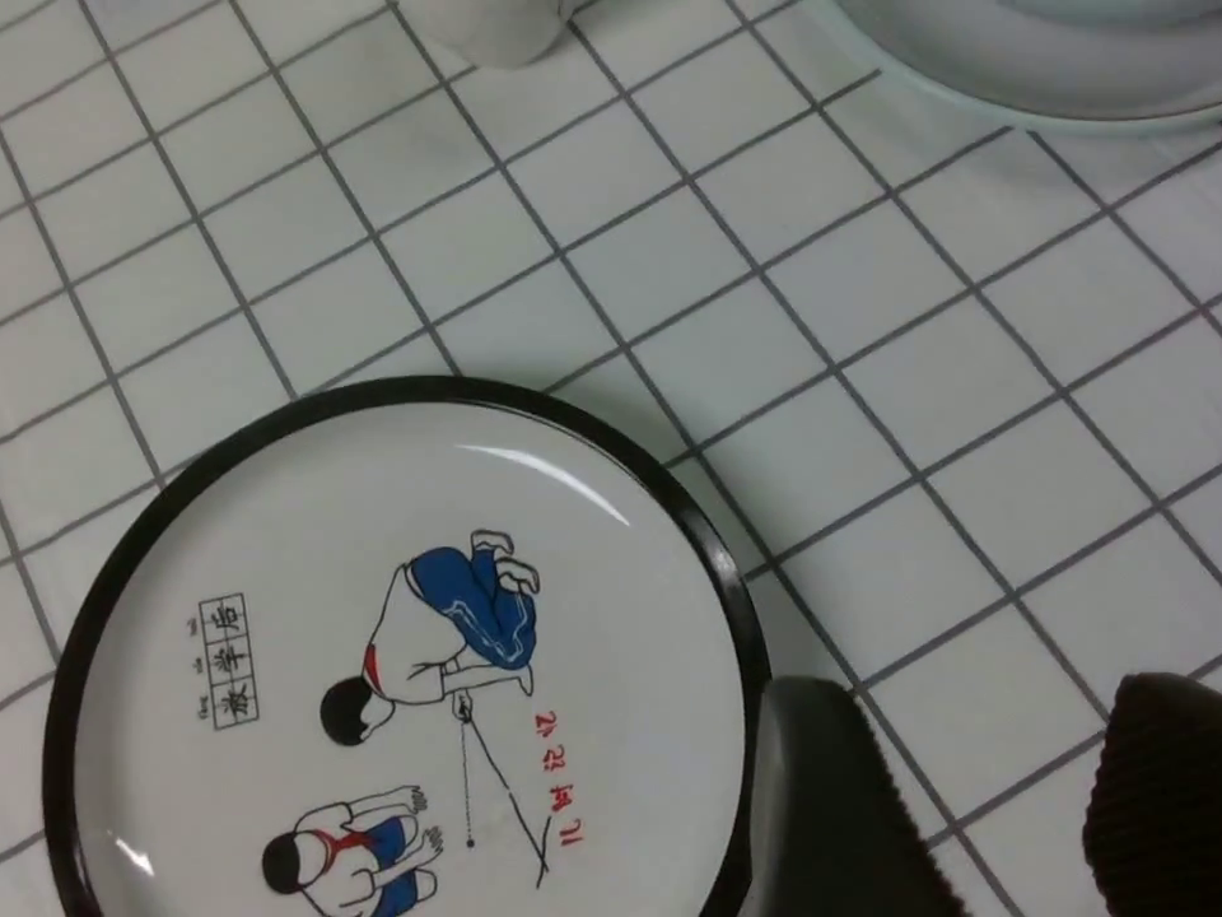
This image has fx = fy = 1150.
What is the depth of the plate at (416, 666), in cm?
31.5
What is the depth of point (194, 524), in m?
0.334
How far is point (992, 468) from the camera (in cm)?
32.6
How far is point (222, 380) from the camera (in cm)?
37.0
